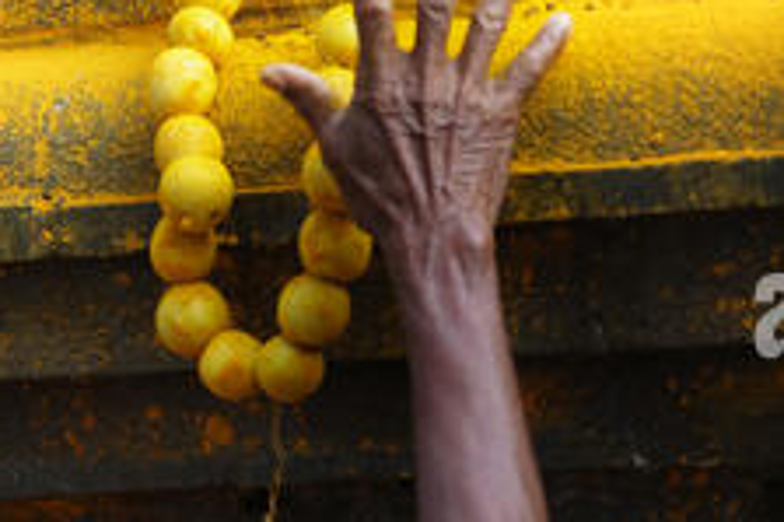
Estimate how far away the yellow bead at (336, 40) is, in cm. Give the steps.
Edge pixels: (339, 4), (343, 68)
True size ≈ 3.8 cm
Size in the image = √((343 - 339)² + (68 - 4)²) = 64 px
Focal length ≈ 5550 px
Depth = focal length · true size / size in the image = 5550 · 3.8 / 64 = 329.5 cm
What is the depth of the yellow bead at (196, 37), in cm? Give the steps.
Edge pixels: (170, 19), (232, 47)
True size ≈ 4.1 cm
Size in the image = √((232 - 170)² + (47 - 19)²) = 68 px
Depth = focal length · true size / size in the image = 5550 · 4.1 / 68 = 334.6 cm
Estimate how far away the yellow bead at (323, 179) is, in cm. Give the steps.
Edge pixels: (311, 146), (342, 213)
True size ≈ 4.4 cm
Size in the image = √((342 - 311)² + (213 - 146)²) = 74 px
Depth = focal length · true size / size in the image = 5550 · 4.4 / 74 = 330.0 cm
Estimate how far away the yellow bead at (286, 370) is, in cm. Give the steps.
Edge pixels: (281, 335), (281, 405)
True size ≈ 4.1 cm
Size in the image = 405 - 335 = 70 px
Depth = focal length · true size / size in the image = 5550 · 4.1 / 70 = 325.1 cm
